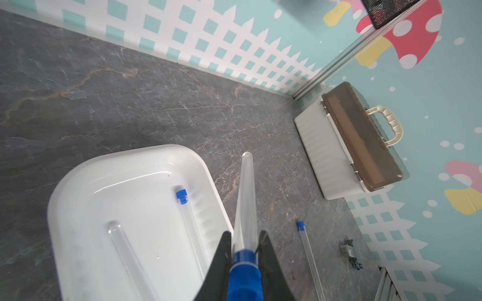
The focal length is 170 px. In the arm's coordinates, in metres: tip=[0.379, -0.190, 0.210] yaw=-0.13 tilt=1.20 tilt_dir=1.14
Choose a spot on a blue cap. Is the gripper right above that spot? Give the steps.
Blue cap: pixel (181, 195)
Where the gripper would land: (243, 241)
Error right in the image ≈ 0.015 m (measured in the arm's xy plane; from this camera angle, the point appears left of the landing spot)
Error up in the image ≈ 0.086 m
Image right, in the arm's axes = (cos(yaw), sin(yaw)) = (cos(-0.13), sin(-0.13)) = (0.992, -0.130)
Image up, in the arm's axes = (-sin(yaw), cos(yaw)) = (0.130, 0.992)
Move = error right × image right + error up × image up = 0.015 × (0.992, -0.130) + 0.086 × (0.130, 0.992) = (0.026, 0.083) m
Target = tip + move = (0.379, -0.190) + (0.026, 0.083) = (0.405, -0.107) m
Length of the move = √(0.026² + 0.083²) = 0.087 m
Lined up (within 0.02 m)? 0.087 ≥ 0.02, so no
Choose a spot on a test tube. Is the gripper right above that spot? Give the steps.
Test tube: pixel (310, 254)
Where the gripper would land: (243, 241)
Error right in the image ≈ 0.345 m
Error up in the image ≈ 0.027 m (measured in the arm's xy plane; from this camera angle, the point appears below the landing spot)
Image right, in the arm's axes = (cos(yaw), sin(yaw)) = (cos(-0.13), sin(-0.13)) = (0.992, -0.130)
Image up, in the arm's axes = (-sin(yaw), cos(yaw)) = (0.130, 0.992)
Move = error right × image right + error up × image up = 0.345 × (0.992, -0.130) + 0.027 × (0.130, 0.992) = (0.346, -0.018) m
Target = tip + move = (0.379, -0.190) + (0.346, -0.018) = (0.725, -0.208) m
Length of the move = √(0.346² + (-0.018)²) = 0.346 m
Lined up (within 0.02 m)? 0.346 ≥ 0.02, so no
